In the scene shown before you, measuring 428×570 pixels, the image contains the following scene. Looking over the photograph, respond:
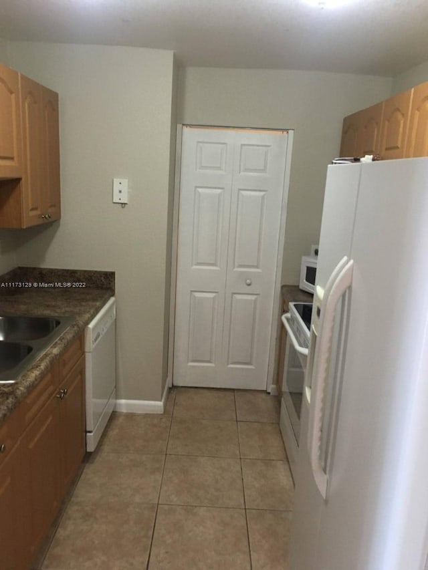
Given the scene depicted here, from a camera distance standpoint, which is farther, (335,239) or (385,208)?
(335,239)

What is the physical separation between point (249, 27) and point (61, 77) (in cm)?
118

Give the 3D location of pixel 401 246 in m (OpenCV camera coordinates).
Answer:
(0.37, -0.08, 0.90)

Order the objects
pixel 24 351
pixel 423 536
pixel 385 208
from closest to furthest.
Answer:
pixel 423 536 → pixel 385 208 → pixel 24 351

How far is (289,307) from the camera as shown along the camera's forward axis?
2.85 metres

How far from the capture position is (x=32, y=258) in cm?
295

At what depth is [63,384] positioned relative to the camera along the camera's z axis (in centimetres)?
204

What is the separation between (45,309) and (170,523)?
4.13ft

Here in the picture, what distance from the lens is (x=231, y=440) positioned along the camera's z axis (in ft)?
9.61

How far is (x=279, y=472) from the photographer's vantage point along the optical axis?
262 centimetres

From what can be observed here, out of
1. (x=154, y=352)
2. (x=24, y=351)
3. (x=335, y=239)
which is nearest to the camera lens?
(x=335, y=239)

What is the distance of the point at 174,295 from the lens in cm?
345

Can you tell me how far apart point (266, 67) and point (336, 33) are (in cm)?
86

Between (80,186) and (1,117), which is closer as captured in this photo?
(1,117)

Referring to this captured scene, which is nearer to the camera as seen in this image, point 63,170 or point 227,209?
point 63,170

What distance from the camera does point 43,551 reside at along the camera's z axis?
1971 millimetres

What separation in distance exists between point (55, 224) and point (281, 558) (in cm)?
223

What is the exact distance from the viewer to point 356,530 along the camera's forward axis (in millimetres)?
1041

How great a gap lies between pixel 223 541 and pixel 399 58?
2.71 meters

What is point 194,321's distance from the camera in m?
3.51

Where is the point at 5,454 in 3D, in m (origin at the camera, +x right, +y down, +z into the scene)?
(-0.66, 0.53, 1.43)

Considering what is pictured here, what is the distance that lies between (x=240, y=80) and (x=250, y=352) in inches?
77.9

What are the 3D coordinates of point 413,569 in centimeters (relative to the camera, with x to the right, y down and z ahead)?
(36, 51, 82)
